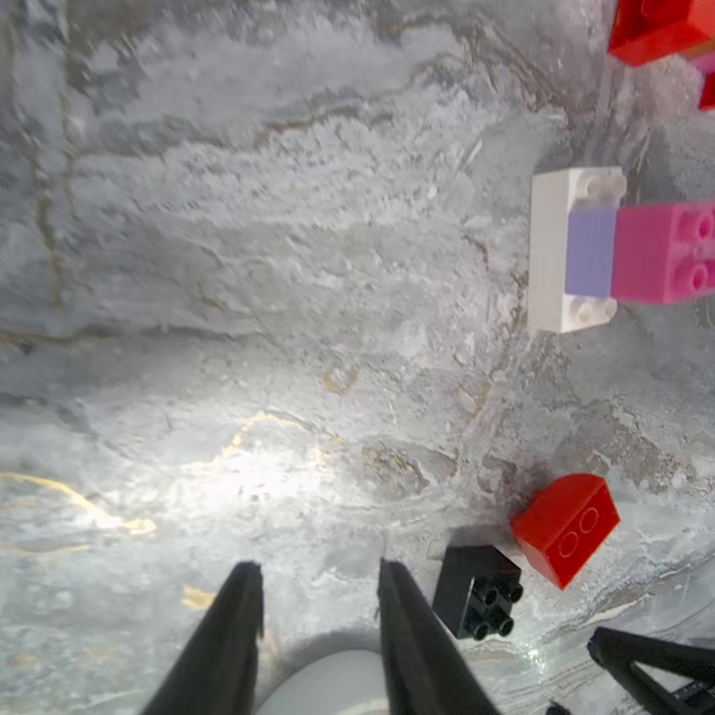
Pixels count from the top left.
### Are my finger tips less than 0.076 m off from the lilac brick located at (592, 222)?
no

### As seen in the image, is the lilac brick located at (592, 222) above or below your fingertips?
above

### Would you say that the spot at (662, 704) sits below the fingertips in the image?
yes

